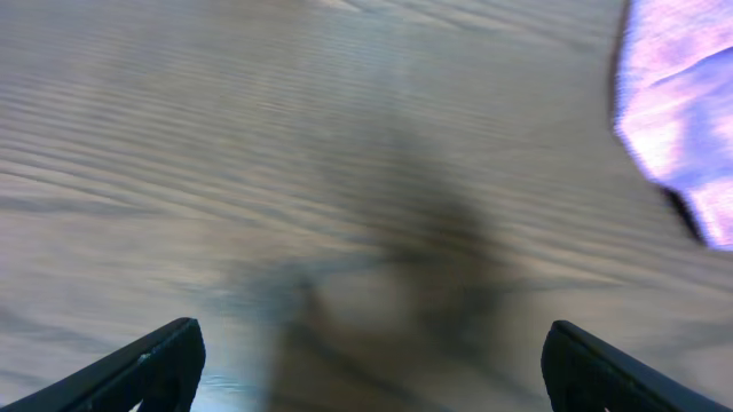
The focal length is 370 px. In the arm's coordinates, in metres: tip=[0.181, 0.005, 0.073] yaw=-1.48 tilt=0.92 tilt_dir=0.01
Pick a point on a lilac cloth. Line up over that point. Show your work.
Lilac cloth: at (676, 58)
Going straight down, the gripper lands at: (347, 361)
Offset right in the image ≈ 0.215 m
Offset up in the image ≈ 0.191 m
Image right, in the arm's axes = (cos(yaw), sin(yaw)) = (cos(-1.48), sin(-1.48)) = (0.091, -0.996)
Image up, in the arm's axes = (-sin(yaw), cos(yaw)) = (0.996, 0.091)
Move = offset right × image right + offset up × image up = 0.215 × (0.091, -0.996) + 0.191 × (0.996, 0.091) = (0.210, -0.197) m
Target = tip + move = (0.181, 0.005) + (0.210, -0.197) = (0.391, -0.192) m
Length of the move = √(0.210² + (-0.197)²) = 0.288 m
Lined up before moving (within 0.02 m)? 0.288 ≥ 0.02, so no
